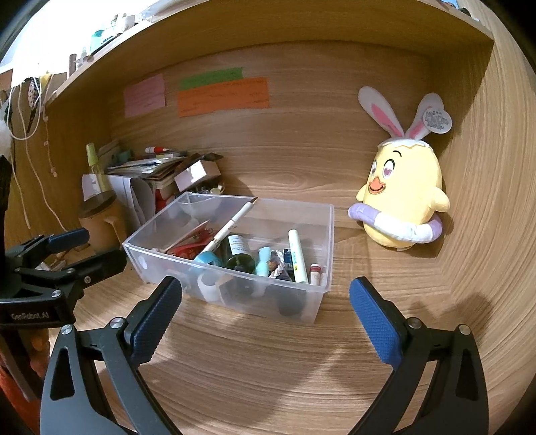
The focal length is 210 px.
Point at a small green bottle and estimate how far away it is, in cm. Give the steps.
Position in the image: (235, 250)
Opposite edges: (222, 257), (249, 252)
Size in pixels = √((249 − 222)² + (257 − 252)²) = 27 px
Actual size ≈ 3.6 cm
Depth = focal length × actual size / size in pixels = 210 × 3.6 / 27 = 28.0 cm
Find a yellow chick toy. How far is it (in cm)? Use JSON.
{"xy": [401, 195], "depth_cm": 23.8}
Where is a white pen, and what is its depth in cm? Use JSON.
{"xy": [229, 225], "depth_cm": 29.0}
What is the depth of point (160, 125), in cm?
41.2
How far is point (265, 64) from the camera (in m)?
0.306
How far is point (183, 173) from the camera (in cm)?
38.4
